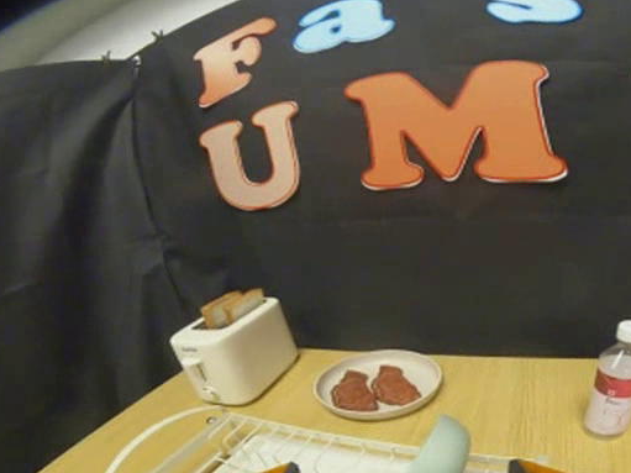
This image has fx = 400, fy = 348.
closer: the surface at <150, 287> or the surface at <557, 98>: the surface at <557, 98>
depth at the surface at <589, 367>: 48 centimetres
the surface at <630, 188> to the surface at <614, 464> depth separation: 17 centimetres
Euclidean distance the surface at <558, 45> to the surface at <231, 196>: 68 centimetres
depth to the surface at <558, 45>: 47 centimetres
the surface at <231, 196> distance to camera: 84 centimetres
